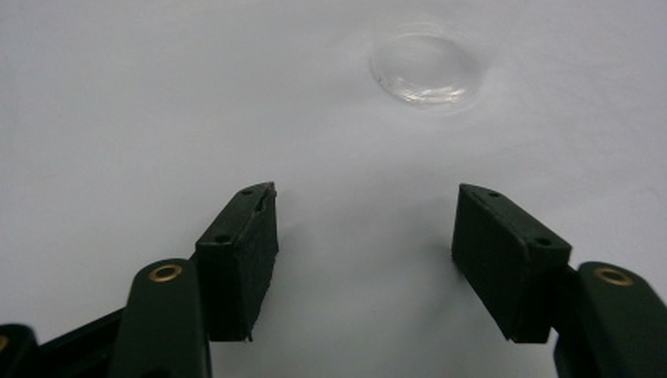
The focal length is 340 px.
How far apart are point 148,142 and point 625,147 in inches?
7.32

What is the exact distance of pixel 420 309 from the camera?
3.98 inches

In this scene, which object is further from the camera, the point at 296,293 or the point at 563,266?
the point at 296,293

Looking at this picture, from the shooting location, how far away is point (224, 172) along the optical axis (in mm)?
126

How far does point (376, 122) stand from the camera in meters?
0.138

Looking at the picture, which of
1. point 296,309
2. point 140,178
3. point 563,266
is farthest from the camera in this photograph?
point 140,178

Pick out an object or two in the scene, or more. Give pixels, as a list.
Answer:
- small clear cup (428,66)

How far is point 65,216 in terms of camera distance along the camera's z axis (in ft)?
0.381

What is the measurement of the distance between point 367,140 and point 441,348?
76mm

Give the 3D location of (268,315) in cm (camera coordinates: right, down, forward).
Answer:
(-1.9, 3.7, 10.0)

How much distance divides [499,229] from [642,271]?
0.073 meters

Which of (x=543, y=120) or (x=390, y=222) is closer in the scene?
(x=390, y=222)

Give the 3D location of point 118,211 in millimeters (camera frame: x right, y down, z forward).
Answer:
(-74, 8, 117)

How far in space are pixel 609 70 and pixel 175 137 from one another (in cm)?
19.3

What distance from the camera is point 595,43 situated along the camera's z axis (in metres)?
0.165

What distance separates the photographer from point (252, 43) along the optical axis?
16.3 cm

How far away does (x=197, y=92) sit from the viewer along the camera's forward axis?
0.147 meters

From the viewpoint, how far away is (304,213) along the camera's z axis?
4.62 inches
